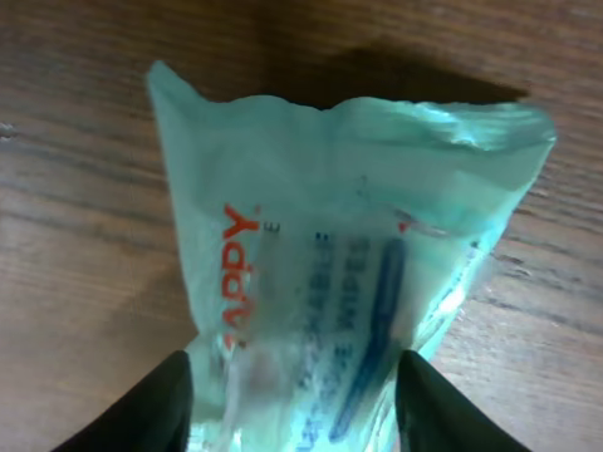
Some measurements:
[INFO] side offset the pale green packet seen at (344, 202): Right by 0.013 meters
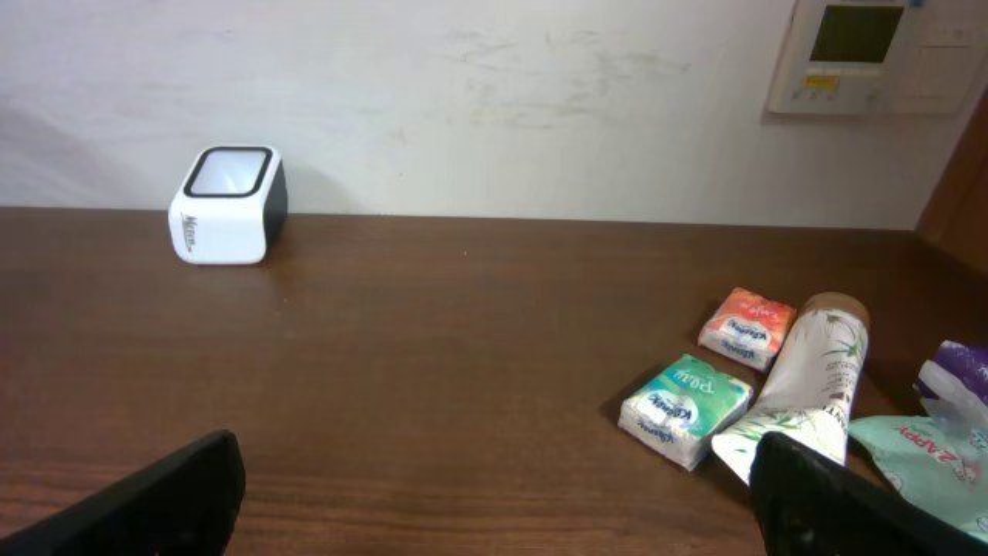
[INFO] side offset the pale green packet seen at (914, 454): Right by 0.241 meters
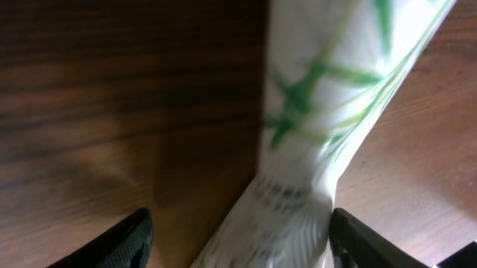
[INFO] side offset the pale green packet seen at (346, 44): Right by 0.040 meters
